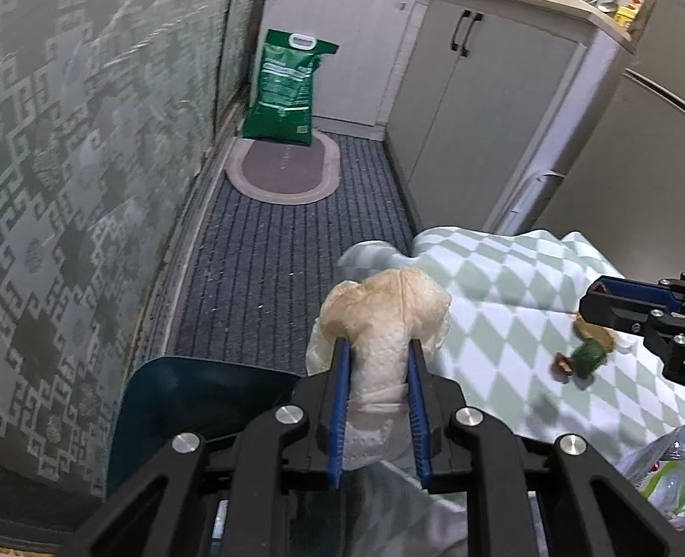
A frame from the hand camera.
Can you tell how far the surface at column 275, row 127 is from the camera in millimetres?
1136 mm

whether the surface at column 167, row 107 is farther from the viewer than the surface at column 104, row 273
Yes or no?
Yes

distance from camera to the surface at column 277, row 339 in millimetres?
674 mm

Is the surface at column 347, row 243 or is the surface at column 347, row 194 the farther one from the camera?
The surface at column 347, row 194

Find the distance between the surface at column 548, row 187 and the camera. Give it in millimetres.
530 mm

